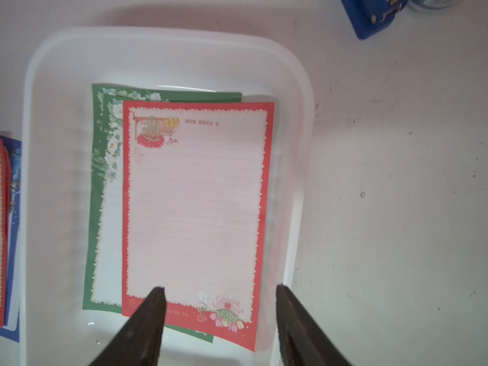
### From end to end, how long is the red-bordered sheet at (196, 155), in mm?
257

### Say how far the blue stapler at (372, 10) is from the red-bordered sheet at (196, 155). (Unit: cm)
21.4

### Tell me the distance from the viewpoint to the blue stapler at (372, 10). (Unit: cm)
19.3

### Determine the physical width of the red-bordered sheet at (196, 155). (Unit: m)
0.175

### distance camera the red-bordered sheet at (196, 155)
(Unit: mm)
244

